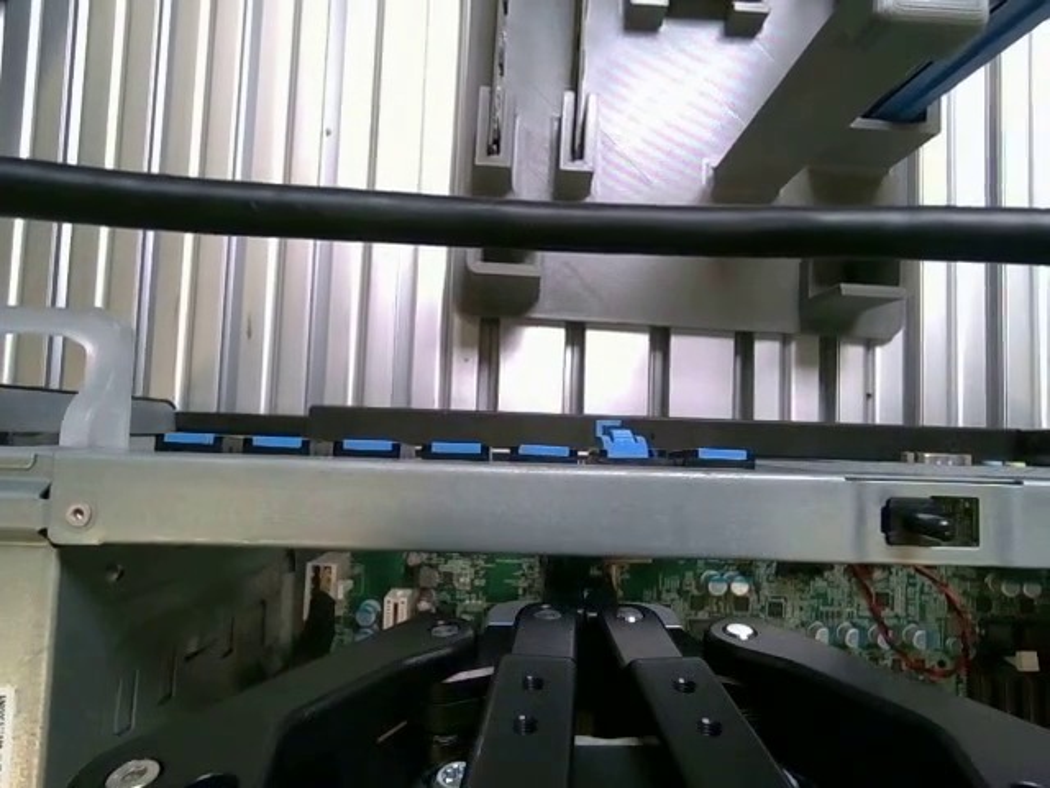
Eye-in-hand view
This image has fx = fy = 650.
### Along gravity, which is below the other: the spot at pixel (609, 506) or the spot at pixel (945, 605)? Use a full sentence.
Of the spot at pixel (609, 506) and the spot at pixel (945, 605), the spot at pixel (945, 605) is lower.

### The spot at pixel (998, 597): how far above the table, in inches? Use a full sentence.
Measured up from the table, the spot at pixel (998, 597) is at 0.9 inches.

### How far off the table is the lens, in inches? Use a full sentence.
The camera is 11.7 inches above the table.

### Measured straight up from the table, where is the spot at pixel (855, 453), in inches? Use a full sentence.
Measured up from the table, the spot at pixel (855, 453) is at 0.8 inches.

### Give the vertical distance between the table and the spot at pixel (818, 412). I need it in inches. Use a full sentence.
Measured up from the table, the spot at pixel (818, 412) is at 0.0 inches.

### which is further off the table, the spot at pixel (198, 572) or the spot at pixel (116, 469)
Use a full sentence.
Of the spot at pixel (198, 572) and the spot at pixel (116, 469), the spot at pixel (116, 469) is higher.

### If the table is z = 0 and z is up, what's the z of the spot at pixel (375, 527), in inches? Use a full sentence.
The spot at pixel (375, 527) is 6.8 inches above the table.

